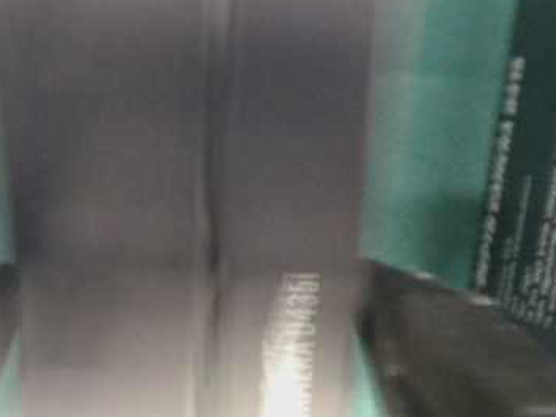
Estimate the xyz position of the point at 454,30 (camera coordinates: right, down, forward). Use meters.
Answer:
(0.038, -0.038, 0.227)

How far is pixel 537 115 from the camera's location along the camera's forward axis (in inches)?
7.92

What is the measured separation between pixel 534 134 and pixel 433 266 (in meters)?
0.052

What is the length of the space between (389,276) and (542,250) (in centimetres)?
5.0

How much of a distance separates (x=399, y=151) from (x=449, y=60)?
0.023 m

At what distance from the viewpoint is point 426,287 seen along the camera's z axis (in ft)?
0.452

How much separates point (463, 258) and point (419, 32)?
0.176ft

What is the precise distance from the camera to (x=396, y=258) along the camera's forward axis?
24.2 centimetres

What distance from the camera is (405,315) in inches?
5.44

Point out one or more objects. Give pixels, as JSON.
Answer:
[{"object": "black box", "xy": [106, 95]}]

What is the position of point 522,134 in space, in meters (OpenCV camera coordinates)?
(0.048, -0.015, 0.210)

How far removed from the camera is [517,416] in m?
0.104

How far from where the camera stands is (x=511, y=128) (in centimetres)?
21.9

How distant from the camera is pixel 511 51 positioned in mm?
226

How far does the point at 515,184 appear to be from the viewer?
21.1cm
